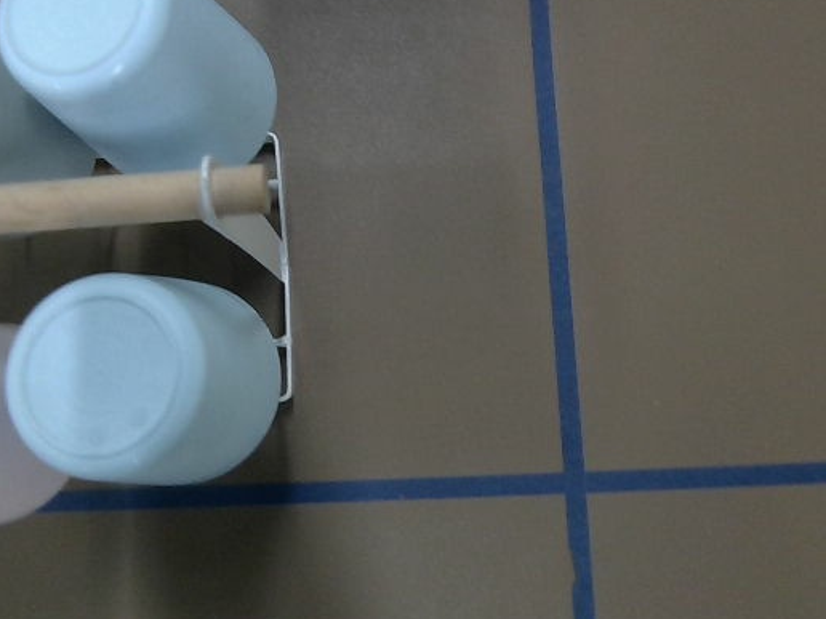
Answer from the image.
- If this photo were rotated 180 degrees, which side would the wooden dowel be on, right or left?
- right
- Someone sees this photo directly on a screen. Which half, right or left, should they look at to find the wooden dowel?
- left
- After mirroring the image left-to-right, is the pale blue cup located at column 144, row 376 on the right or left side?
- right
